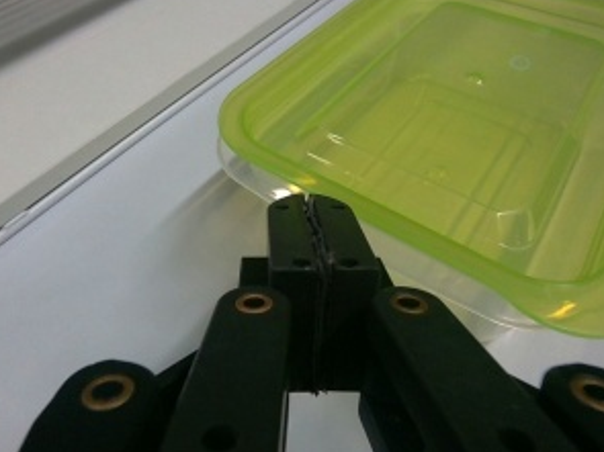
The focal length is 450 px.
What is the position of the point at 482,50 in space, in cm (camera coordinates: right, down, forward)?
(9.4, -9.3, 23.9)

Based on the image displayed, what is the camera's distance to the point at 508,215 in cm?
17.7

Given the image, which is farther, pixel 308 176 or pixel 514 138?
pixel 514 138

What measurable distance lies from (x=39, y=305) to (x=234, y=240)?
69 mm

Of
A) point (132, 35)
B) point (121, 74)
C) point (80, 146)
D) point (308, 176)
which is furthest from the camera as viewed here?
point (132, 35)

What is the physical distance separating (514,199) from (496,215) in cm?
1.2

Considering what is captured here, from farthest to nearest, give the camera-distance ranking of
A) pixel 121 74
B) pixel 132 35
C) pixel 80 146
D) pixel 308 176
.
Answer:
pixel 132 35, pixel 121 74, pixel 80 146, pixel 308 176

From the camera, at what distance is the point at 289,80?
0.594 ft

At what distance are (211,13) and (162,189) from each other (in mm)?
119

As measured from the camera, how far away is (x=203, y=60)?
0.686 ft

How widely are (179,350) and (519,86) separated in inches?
7.88

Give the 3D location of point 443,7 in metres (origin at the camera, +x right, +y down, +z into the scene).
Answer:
(0.078, -0.122, 0.251)

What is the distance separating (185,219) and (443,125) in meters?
0.124

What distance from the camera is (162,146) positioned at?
189 millimetres

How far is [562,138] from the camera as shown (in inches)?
8.01

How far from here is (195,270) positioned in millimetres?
152

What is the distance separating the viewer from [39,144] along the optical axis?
16.8cm

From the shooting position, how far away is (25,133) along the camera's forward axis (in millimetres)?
171

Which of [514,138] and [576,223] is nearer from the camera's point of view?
[576,223]

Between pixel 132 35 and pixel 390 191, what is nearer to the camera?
pixel 390 191

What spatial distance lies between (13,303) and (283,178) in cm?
9.9

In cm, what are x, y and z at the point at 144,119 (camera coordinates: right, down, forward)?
(-6.9, -4.7, 18.9)

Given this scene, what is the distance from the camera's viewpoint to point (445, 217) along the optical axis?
0.573ft
